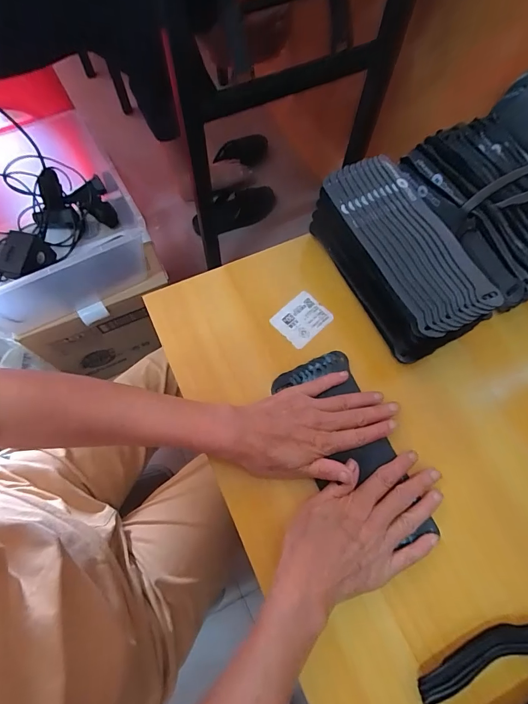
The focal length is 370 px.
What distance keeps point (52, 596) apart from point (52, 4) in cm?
95.3

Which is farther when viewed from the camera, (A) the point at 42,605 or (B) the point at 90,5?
(B) the point at 90,5

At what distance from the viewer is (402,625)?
1.065 feet

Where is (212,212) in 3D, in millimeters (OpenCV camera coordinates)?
(-152, -413, 1101)

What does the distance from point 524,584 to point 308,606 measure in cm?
21.6

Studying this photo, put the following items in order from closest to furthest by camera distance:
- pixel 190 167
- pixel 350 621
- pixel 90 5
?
pixel 350 621, pixel 90 5, pixel 190 167

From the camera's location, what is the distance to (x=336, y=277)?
440mm

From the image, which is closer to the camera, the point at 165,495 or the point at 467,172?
the point at 467,172

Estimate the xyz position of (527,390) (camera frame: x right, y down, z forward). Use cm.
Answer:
(29.9, 4.3, 42.5)

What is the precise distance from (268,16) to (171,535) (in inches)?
44.70

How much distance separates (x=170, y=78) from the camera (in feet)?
2.63

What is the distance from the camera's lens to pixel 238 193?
1118mm

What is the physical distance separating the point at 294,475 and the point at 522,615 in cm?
23.1

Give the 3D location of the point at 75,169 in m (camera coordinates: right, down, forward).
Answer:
(-0.348, -0.338, 0.687)

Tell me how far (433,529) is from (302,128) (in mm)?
1268

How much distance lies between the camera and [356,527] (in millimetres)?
320

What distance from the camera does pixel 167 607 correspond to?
40.3 cm

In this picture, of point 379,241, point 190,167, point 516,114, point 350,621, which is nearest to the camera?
point 350,621

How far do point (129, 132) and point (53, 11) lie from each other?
469mm

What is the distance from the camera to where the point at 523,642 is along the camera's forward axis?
12.01 inches

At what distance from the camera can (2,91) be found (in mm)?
650

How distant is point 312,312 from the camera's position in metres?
0.43

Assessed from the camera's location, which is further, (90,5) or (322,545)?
(90,5)
